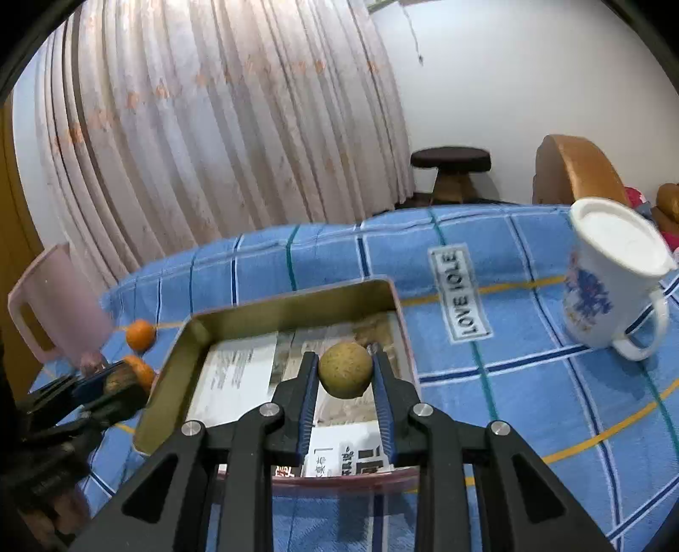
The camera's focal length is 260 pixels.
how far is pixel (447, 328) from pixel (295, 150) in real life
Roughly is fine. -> Approximately 134 cm.
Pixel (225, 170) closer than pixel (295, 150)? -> Yes.
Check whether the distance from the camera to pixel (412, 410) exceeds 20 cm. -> No.
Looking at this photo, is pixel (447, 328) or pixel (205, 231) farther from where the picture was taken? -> Pixel (205, 231).
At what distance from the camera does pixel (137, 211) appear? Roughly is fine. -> Approximately 75 cm.
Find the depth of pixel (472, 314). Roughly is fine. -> Approximately 21 cm.
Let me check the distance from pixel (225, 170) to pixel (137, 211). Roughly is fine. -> Approximately 45 cm.
